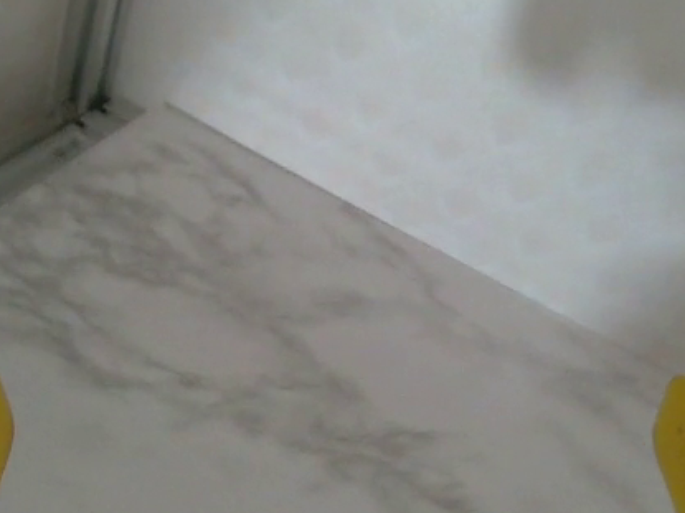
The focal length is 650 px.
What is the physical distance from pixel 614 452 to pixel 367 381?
6.93 inches

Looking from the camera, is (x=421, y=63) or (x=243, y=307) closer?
(x=243, y=307)

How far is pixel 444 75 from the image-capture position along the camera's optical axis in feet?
1.462

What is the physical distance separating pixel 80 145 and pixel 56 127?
0.104ft

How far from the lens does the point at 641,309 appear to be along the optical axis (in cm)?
50.1

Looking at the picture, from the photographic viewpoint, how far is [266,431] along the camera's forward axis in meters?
0.343

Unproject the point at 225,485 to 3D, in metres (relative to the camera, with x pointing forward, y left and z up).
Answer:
(0.313, 0.056, -0.108)

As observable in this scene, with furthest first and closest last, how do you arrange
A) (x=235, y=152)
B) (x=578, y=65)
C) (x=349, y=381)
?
(x=235, y=152), (x=578, y=65), (x=349, y=381)

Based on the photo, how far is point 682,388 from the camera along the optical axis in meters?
0.093

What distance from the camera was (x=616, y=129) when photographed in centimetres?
43.1

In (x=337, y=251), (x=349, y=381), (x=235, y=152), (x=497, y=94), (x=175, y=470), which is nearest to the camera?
(x=175, y=470)

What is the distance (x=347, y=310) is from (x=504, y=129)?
0.169 metres

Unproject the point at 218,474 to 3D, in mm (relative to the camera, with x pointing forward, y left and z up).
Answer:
(315, 59, -104)

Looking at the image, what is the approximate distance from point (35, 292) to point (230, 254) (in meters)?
0.125

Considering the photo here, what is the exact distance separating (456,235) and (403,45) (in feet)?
0.511

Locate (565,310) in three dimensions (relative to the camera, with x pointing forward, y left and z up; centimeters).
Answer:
(52.2, -17.7, -4.3)

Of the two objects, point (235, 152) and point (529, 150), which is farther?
point (235, 152)

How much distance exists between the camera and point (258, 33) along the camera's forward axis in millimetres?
471

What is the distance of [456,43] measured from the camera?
431 millimetres

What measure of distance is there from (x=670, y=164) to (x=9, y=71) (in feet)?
1.498

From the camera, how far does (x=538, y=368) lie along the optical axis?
468 millimetres

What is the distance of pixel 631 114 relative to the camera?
42.3 cm

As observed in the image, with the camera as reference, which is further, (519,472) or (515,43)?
(515,43)
